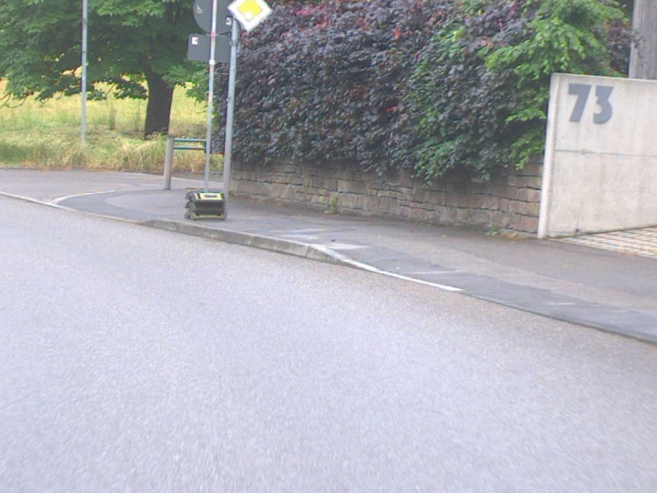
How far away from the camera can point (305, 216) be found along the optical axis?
34.4m

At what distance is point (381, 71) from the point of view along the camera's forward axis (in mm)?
33404

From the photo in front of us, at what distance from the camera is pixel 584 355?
1753 centimetres

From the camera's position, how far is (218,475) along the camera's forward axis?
38.3 feet

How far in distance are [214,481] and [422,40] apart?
73.5ft

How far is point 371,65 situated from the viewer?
110ft

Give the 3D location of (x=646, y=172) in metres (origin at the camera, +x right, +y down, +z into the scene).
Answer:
(3.55, -0.82, 28.99)

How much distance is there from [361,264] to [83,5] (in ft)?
96.6

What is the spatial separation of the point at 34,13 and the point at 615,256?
1216 inches

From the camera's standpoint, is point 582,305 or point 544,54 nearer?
point 582,305

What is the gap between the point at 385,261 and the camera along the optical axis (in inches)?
1042

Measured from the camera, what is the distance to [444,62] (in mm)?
31386

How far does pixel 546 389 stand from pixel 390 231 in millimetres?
14857

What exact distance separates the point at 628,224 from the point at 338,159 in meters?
7.17

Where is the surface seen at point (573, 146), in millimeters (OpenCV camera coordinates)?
(2720, -1108, 28737)

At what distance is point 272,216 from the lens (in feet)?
113

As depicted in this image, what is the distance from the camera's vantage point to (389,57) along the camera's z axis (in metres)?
33.1

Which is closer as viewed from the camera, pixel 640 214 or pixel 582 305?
pixel 582 305

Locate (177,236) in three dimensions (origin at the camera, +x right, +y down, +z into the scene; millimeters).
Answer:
(-1862, -123, 31971)

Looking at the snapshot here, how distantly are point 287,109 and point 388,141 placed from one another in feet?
16.1
